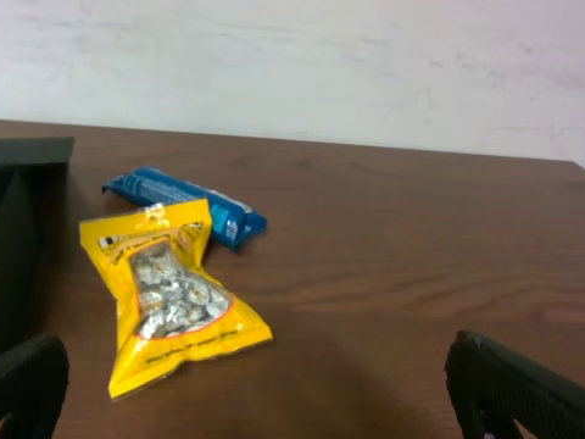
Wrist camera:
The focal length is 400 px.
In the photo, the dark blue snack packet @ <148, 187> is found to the left of the gripper.
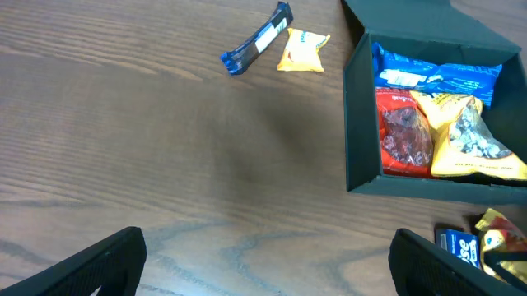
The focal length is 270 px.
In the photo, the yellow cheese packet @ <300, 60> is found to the right of the gripper.
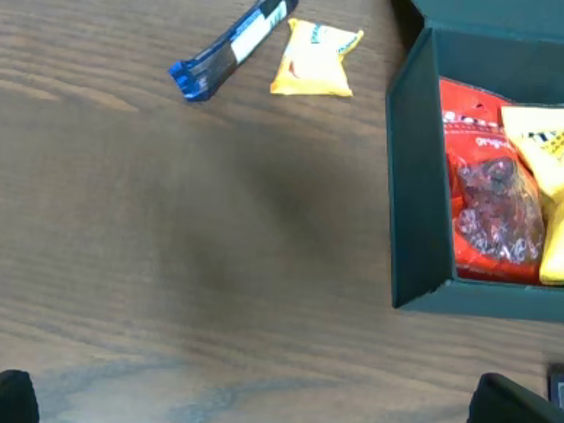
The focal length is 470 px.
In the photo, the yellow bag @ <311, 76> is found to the right of the gripper.
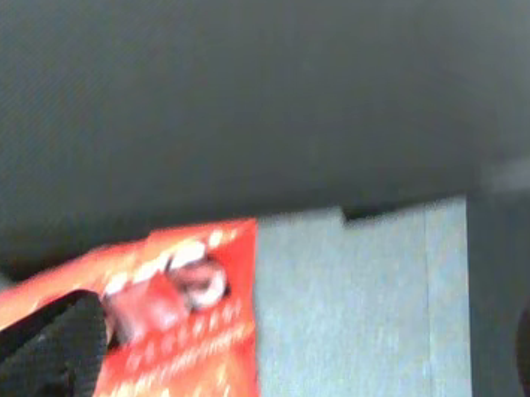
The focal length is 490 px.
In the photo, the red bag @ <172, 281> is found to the left of the gripper.
